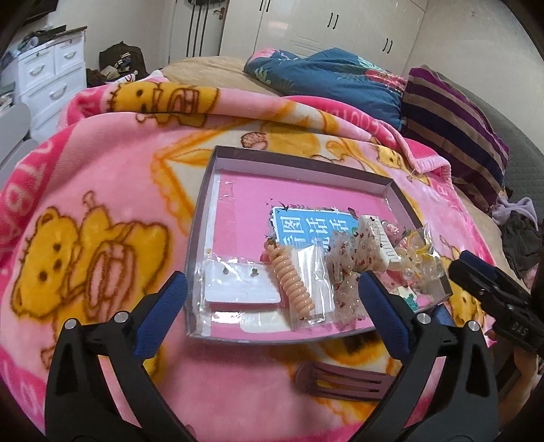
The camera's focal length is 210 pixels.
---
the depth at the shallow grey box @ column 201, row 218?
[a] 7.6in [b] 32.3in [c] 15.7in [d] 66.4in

[a]

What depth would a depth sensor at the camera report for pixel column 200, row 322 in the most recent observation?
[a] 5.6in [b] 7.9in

[a]

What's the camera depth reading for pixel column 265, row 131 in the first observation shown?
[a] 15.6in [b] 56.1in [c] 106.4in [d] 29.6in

[a]

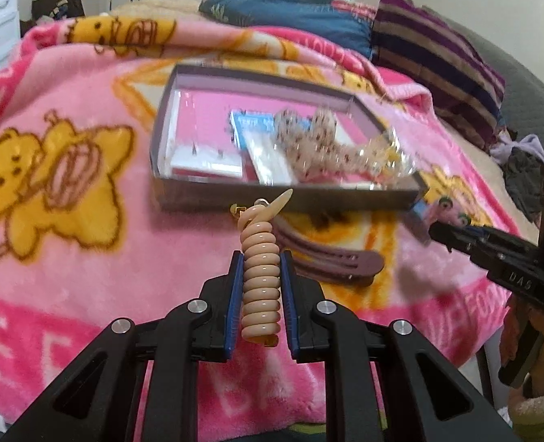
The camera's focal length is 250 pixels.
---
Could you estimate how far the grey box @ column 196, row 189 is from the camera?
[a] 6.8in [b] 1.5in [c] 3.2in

[a]

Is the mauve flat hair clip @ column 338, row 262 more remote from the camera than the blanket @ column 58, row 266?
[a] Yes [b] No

[a]

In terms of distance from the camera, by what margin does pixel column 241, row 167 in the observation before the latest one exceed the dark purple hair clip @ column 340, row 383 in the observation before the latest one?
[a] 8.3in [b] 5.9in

[b]

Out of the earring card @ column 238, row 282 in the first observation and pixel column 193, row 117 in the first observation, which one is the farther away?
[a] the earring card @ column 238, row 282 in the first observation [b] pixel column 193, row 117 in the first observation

[b]

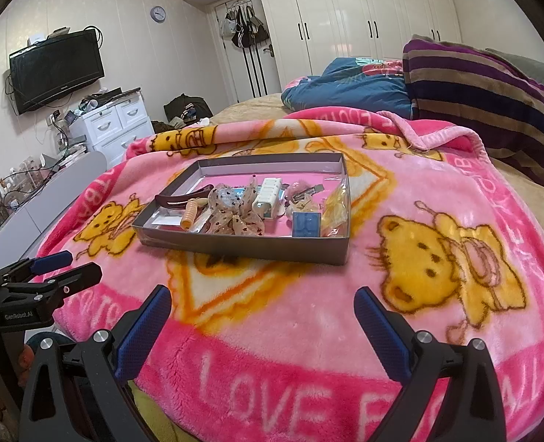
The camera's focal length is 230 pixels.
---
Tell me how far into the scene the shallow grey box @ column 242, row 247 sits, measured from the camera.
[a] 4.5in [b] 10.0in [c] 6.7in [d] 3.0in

[b]

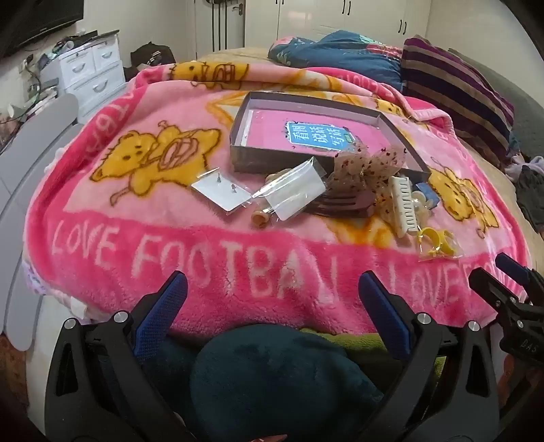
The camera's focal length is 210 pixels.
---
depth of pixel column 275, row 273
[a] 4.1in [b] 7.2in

[b]

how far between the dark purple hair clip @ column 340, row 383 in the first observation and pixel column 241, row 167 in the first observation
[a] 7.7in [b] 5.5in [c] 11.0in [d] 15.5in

[c]

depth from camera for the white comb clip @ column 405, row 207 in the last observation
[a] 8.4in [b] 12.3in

[a]

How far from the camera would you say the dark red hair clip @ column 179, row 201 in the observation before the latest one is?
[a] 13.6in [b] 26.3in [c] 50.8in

[a]

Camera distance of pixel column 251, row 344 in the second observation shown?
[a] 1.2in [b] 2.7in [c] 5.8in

[c]

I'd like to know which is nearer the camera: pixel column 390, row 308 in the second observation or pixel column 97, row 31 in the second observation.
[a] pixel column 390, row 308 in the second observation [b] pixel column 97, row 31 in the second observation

[a]

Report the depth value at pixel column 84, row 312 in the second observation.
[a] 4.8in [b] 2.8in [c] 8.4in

[a]

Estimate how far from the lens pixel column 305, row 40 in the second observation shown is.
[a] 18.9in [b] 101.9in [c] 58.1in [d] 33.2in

[a]

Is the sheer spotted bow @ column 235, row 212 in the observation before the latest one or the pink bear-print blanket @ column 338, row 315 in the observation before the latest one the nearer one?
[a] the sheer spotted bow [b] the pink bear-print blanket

[b]

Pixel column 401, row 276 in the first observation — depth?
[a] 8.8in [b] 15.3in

[a]

